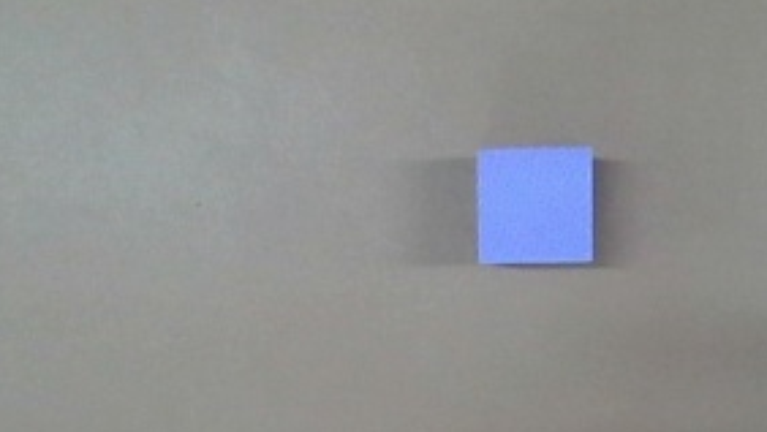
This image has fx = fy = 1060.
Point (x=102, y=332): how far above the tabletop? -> 0 millimeters
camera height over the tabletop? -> 616 millimeters
